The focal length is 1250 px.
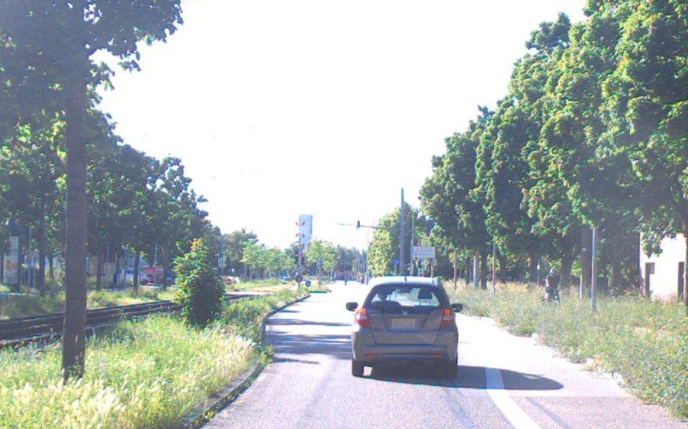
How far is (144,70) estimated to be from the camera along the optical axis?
14.1 meters

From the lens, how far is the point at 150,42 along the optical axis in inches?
573

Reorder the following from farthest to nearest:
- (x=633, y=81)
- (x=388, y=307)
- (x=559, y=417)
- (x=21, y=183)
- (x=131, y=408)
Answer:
(x=21, y=183) → (x=633, y=81) → (x=388, y=307) → (x=559, y=417) → (x=131, y=408)

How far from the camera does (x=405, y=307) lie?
18.5 m

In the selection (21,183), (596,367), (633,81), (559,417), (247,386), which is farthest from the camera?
(21,183)

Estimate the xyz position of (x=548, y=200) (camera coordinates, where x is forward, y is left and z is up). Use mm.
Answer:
(49058, -8084, 506)

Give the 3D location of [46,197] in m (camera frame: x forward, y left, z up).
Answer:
(54.85, 12.67, 0.67)

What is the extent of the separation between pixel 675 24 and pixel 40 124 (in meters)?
14.0

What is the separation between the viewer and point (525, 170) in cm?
5942

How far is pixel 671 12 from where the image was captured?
80.0ft

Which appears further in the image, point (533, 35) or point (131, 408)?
point (533, 35)

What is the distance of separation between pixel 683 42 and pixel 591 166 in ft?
39.6

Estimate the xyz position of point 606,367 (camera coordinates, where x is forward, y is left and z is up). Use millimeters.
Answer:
(19467, -4134, -2297)

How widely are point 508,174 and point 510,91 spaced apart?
3.79 meters

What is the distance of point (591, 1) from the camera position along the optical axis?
36.6 metres

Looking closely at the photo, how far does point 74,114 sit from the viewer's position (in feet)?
44.8

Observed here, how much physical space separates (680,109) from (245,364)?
32.5ft

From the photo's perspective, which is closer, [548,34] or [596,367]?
[596,367]

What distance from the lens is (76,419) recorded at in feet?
31.4

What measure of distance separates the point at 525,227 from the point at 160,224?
90.3ft

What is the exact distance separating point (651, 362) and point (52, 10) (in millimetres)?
8543

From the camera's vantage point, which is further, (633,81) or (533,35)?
(533,35)

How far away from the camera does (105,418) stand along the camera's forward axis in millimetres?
10243
